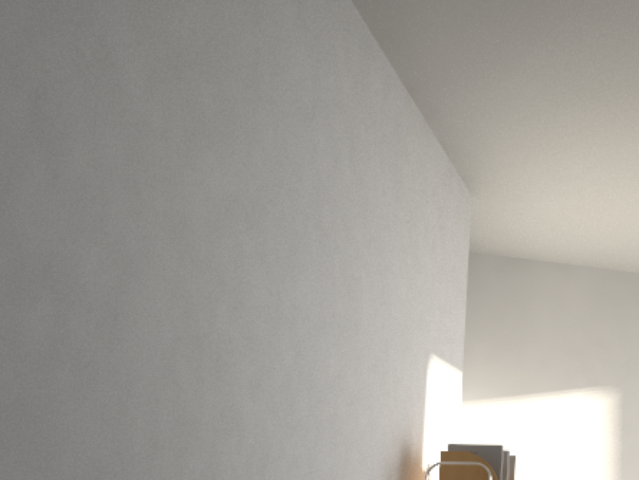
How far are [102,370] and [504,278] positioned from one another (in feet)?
13.9

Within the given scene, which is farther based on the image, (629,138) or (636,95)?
(629,138)

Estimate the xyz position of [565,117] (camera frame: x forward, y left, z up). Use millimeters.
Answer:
(5058, -981, 492)

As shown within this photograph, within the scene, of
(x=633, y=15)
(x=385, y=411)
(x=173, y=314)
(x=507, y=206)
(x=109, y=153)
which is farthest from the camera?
(x=507, y=206)

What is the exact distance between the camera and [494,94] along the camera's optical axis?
16.2 feet

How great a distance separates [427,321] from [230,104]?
200 cm

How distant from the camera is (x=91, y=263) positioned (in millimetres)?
2689

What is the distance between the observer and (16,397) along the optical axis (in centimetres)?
242

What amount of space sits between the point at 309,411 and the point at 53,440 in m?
1.41

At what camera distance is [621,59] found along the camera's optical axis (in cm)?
456

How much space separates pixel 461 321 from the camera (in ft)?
18.7

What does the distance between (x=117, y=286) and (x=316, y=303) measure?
1.23 meters

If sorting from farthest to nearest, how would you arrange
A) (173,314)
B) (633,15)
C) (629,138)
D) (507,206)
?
(507,206), (629,138), (633,15), (173,314)

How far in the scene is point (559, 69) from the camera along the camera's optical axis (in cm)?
468

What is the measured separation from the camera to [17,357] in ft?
7.96

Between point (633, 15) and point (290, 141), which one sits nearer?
point (290, 141)

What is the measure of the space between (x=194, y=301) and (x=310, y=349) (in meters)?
0.81

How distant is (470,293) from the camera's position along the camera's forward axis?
6658 millimetres

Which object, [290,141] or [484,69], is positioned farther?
[484,69]

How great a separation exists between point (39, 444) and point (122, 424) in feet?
1.06

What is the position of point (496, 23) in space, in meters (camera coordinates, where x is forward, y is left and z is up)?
(4.41, -0.61, 0.75)

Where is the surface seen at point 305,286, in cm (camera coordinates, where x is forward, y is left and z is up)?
(385, 4, -14)

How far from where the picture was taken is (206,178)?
10.6ft
